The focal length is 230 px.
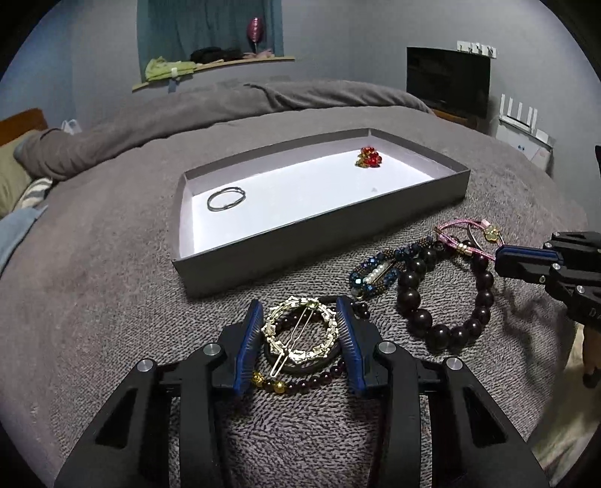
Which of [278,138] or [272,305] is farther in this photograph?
[278,138]

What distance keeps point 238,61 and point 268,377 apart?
8.134 feet

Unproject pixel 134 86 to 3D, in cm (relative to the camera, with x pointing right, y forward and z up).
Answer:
(-151.4, 129.7, 148.0)

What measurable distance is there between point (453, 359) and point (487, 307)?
8.5cm

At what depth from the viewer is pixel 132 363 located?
0.320ft

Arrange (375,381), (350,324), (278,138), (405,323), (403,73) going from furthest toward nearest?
(403,73), (278,138), (405,323), (350,324), (375,381)

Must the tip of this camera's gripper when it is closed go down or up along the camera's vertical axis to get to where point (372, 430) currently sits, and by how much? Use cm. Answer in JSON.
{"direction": "down", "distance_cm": 4.8}

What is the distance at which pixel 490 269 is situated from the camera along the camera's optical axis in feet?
0.46

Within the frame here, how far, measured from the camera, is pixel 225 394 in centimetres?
6.4

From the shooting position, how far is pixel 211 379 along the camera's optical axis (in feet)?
0.21

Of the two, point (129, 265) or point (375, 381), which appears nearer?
point (375, 381)

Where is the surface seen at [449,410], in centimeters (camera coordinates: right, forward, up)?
(4.5, 4.6, -4.9)

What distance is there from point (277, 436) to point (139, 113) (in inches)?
41.32

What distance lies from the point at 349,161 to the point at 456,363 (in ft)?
0.96

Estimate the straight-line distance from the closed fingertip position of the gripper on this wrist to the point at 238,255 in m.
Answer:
0.05

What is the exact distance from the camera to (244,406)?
0.284 ft

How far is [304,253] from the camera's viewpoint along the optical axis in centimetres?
15.6

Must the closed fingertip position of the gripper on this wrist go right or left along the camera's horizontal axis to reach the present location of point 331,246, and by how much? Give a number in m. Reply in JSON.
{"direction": "right", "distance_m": 0.022}

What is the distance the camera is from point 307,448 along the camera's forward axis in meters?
0.07

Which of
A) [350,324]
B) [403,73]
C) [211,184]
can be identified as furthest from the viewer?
[403,73]

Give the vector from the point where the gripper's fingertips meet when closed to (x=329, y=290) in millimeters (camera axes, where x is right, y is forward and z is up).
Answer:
(18, 11, 9)

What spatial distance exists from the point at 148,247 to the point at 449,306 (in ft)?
0.85

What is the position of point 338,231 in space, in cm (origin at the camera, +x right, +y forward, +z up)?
(2.6, 15.6, 1.2)

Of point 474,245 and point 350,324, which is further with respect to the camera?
point 474,245

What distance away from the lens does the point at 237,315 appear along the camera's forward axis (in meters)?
0.13

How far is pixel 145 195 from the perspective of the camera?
0.29 meters

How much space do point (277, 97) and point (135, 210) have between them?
0.64m
